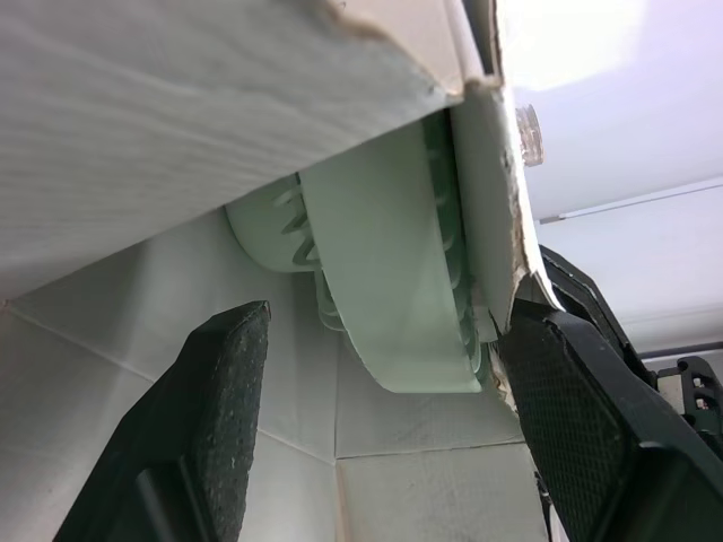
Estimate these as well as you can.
**Question:** how far point (451, 361) from point (407, 342)
(Unit: inches) Leave out the unit.
**Answer:** 0.5

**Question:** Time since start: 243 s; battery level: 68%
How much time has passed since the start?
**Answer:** 243 seconds have passed since the start.

**Question:** In three-dimensional space, how far apart are point (329, 259) and the pale green fan near (384, 282) in inches? Leave out the unit.
**Answer:** 0.5

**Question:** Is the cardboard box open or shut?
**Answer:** Open

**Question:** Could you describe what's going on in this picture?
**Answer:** Two black gripper fingers reach into an open, pale cardboard box. Inside is a smooth, pale green plastic item with ridged slots along its edges, partly hidden by a cardboard flap. A bright white surface shows outside the box on the right.

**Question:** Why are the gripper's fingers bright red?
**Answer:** The gripper's fingers aren't red; they are black.

**Question:** What is the distance between point (481, 338) and point (409, 168), measured point to point in inches? Leave out the unit.
**Answer:** 1.9

**Question:** How far away from the viewer does the pale green fan near (384, 282) sit in inches? Leave out the unit.
**Answer:** 3.5

